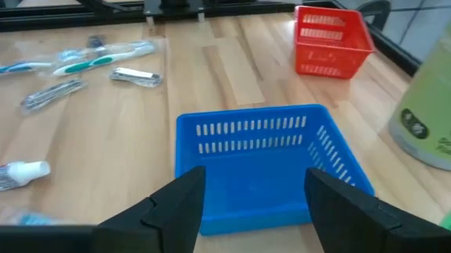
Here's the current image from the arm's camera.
If the gripper must avoid moving toward the white tube, should it shift right or left in the camera image?
right
Is the strip of image to the left of the white tube wider than the strip to its right?
no
